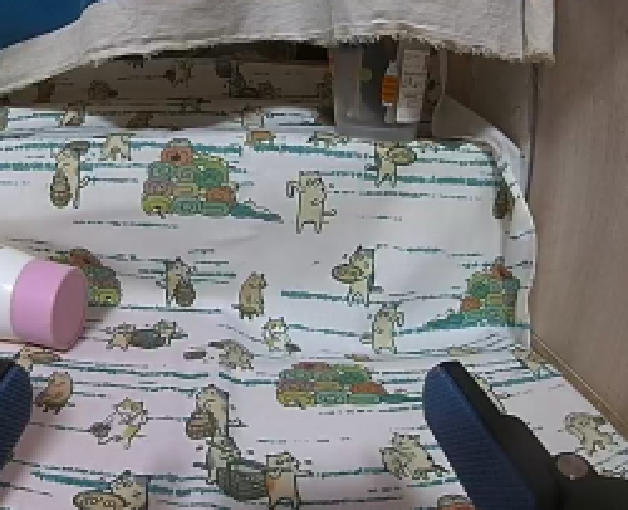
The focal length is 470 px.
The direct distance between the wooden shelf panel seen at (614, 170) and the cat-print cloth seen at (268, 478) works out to 31.1 centimeters.
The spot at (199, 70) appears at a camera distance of 49.0 centimeters.
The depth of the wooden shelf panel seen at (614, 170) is 29.8 centimeters.
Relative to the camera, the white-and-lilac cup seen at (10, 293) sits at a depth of 28.3 centimeters.
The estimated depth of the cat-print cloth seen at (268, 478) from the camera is 23.2 centimeters.
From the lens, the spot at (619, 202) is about 29.6 centimeters away.
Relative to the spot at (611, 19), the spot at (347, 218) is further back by 12.6 centimeters.
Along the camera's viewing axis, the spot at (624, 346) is 28.8 centimeters out.
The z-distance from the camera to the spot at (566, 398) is 30.7 centimeters.
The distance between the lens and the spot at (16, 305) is 28.3 centimeters.
